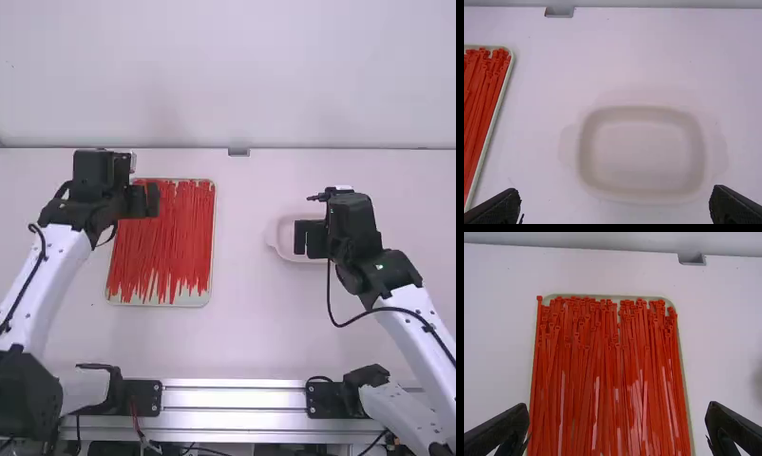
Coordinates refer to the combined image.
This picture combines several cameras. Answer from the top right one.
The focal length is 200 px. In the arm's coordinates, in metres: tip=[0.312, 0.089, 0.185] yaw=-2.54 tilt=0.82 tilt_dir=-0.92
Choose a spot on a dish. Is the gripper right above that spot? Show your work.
Dish: pixel (645, 153)
Going straight down, the gripper lands at: (623, 200)
Gap right in the image ≈ 0.035 m
Gap up in the image ≈ 0.071 m
Image right, in the arm's axes = (cos(yaw), sin(yaw)) = (cos(-2.54), sin(-2.54)) = (-0.824, -0.566)
Image up, in the arm's axes = (-sin(yaw), cos(yaw)) = (0.566, -0.824)
Move = gap right × image right + gap up × image up = 0.035 × (-0.824, -0.566) + 0.071 × (0.566, -0.824) = (0.011, -0.078) m
New position = tip + move = (0.312, 0.089) + (0.011, -0.078) = (0.323, 0.011) m
Length of the move = √(0.011² + (-0.078)²) = 0.079 m
Lined up (within 0.02 m)? 0.079 ≥ 0.02, so no
